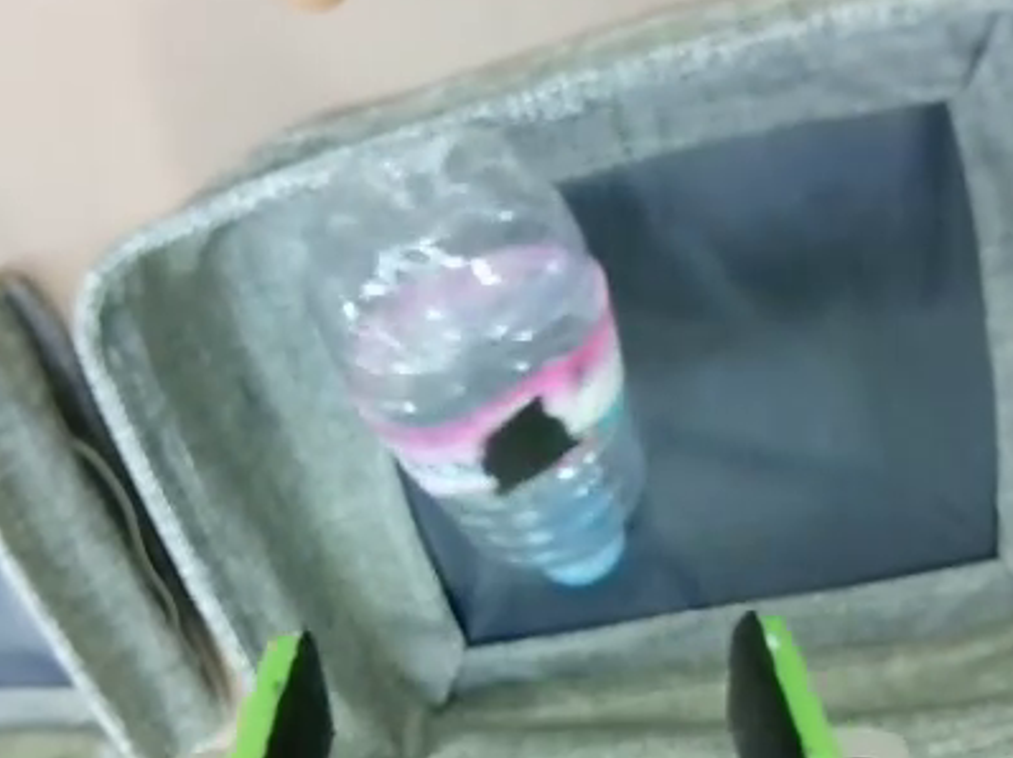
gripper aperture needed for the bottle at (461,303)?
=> 2.4 in
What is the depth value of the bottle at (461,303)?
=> 7.6 in
